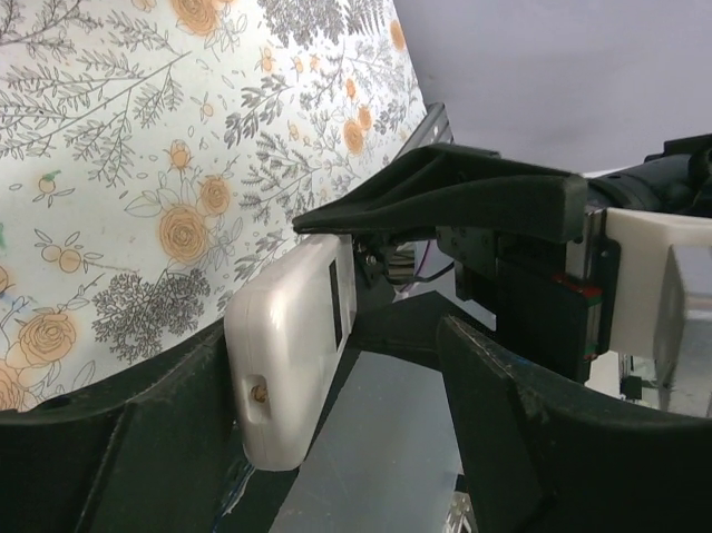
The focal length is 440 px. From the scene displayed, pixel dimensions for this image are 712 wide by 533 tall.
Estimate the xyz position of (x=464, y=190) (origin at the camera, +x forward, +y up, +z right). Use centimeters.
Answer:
(16.7, 2.9, 4.1)

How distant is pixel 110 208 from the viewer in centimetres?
25.8

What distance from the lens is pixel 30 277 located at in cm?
22.0

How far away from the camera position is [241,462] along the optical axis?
336 mm

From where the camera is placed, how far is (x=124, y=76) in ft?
0.883

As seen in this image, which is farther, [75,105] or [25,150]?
[75,105]

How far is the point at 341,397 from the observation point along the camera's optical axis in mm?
453

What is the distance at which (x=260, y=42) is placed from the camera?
1.229 feet

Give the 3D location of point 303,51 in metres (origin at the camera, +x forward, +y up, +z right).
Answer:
(0.427, 0.211, -0.051)

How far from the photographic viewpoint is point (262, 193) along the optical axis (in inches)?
14.53

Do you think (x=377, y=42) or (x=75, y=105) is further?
(x=377, y=42)

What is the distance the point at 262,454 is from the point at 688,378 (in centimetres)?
11.9

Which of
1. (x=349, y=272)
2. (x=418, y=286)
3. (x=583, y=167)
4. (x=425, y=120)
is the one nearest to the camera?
(x=349, y=272)

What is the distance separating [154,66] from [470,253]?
240 millimetres

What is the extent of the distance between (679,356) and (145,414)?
0.129 meters

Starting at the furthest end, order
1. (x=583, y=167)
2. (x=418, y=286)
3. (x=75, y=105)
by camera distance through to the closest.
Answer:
1. (x=583, y=167)
2. (x=418, y=286)
3. (x=75, y=105)

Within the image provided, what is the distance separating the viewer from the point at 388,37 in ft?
1.921

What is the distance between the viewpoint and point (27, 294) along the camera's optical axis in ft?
0.718

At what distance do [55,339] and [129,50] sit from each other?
0.602 ft

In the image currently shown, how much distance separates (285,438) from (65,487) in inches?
2.95

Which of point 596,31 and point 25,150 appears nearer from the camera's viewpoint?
point 25,150

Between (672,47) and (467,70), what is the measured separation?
0.855 ft

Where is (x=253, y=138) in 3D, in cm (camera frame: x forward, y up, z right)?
(36.3, 10.7, -8.6)
